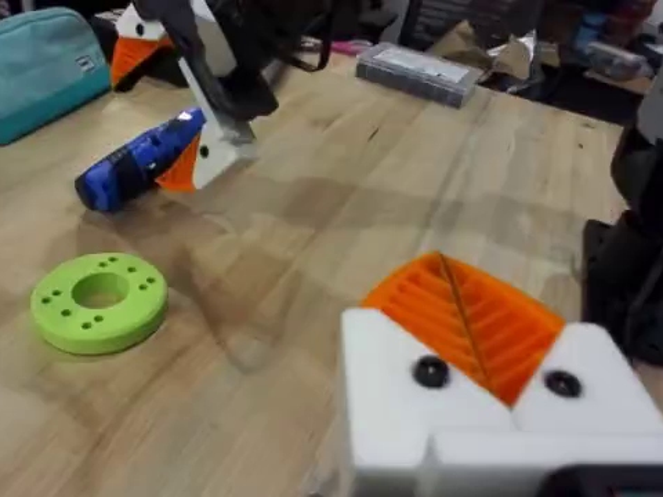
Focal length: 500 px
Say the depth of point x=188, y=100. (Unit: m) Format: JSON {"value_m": 0.678}
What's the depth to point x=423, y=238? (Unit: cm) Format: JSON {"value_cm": 50.7}
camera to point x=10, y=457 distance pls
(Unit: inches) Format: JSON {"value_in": 10.6}
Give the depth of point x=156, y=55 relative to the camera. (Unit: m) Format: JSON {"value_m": 0.418}
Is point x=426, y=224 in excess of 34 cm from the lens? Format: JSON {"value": true}
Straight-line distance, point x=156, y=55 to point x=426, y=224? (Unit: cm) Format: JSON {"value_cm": 30.1}
